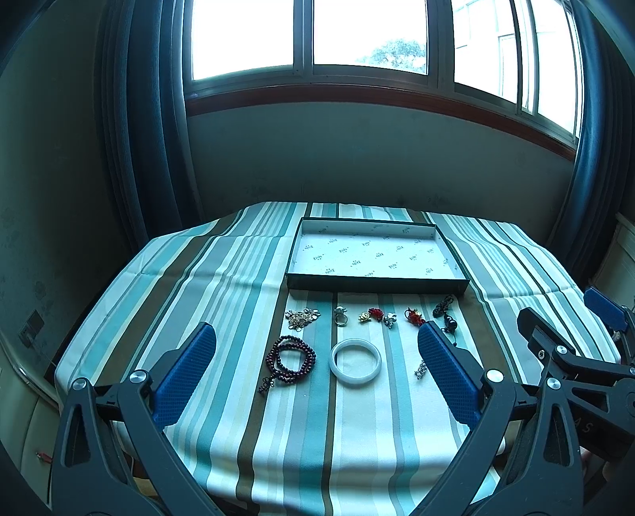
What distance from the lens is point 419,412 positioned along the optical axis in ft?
0.760

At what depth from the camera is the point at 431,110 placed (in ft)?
2.421

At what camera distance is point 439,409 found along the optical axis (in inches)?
9.09

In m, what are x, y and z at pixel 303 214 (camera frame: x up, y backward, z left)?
(0.124, -0.706, 0.039)

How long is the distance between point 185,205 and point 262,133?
1.411ft

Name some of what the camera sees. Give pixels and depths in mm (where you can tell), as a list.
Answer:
- white round bangle (355,360)
- silver ring (340,316)
- red-and-gold charm (373,313): 364 mm
- dark red bead bracelet (292,359)

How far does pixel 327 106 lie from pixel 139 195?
0.765m

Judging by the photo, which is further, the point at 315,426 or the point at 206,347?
the point at 315,426

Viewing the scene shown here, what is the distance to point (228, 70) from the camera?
2.565 feet

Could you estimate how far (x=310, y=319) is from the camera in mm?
362

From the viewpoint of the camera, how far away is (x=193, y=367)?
85 mm

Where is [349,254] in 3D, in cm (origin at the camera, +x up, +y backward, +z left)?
(0.5, -50.6, -6.8)

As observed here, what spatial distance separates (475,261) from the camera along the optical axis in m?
0.483

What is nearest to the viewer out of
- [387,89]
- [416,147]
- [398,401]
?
[398,401]

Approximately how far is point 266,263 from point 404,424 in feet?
1.238

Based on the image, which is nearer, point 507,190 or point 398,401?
point 398,401

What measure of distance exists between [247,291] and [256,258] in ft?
0.326

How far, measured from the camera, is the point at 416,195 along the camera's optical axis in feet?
3.106
